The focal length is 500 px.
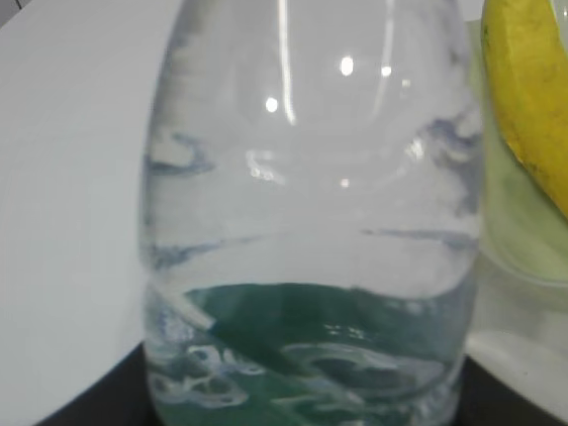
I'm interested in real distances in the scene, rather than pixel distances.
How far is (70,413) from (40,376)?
151mm

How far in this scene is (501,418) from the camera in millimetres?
72

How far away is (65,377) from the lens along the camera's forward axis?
204mm

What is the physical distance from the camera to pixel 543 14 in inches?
9.74

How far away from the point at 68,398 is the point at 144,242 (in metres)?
0.099

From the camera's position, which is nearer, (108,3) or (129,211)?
(129,211)

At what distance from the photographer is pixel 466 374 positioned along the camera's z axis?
0.281ft

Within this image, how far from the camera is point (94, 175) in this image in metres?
0.321

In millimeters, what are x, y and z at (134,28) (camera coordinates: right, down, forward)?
(-157, -194, 525)

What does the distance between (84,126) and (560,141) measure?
12.37 inches

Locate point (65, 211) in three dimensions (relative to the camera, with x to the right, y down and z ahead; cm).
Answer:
(-12.9, -0.1, 29.5)

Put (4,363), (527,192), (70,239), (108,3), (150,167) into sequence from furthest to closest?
(108,3)
(150,167)
(70,239)
(527,192)
(4,363)

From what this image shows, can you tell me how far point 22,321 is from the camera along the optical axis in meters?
0.231

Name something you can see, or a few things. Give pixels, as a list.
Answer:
- bottle (304, 234)

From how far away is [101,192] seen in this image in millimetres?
305

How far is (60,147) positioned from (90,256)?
0.132m

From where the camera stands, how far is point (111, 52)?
0.482 m

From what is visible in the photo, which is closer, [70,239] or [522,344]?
[522,344]
